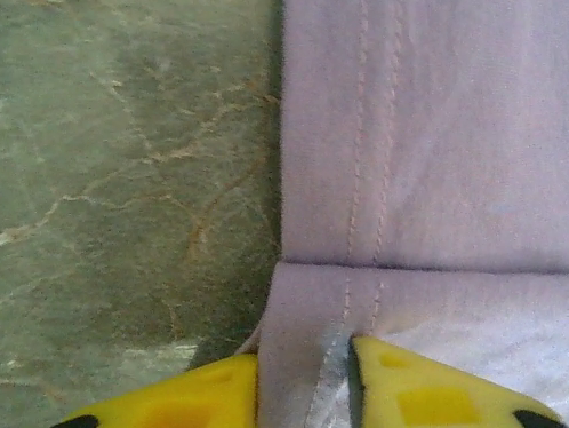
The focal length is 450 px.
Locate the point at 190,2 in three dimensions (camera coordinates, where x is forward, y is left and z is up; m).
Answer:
(0.086, 0.018, 0.041)

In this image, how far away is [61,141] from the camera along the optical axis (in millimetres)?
89

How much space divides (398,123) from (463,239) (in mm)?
33

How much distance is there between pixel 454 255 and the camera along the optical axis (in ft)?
0.346

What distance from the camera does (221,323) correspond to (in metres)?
0.108

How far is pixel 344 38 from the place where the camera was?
89 millimetres

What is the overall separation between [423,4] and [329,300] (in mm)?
64

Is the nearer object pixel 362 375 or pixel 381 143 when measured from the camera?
pixel 362 375

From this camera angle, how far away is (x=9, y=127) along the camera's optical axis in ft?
0.285

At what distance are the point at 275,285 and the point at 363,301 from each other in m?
0.019

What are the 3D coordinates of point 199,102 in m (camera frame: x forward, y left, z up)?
(0.092, 0.017, 0.023)

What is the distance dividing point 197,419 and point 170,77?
0.063 m

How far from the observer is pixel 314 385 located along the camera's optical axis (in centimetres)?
9.5

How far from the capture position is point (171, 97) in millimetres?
91

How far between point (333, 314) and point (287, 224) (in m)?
0.021

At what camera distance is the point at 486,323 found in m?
0.104

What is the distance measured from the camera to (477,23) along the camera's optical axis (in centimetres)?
9.4

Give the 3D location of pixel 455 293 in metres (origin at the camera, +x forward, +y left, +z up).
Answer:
(0.102, -0.039, -0.018)

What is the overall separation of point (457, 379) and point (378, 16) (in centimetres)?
6.9

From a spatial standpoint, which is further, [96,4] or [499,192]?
[499,192]

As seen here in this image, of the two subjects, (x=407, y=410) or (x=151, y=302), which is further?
(x=151, y=302)
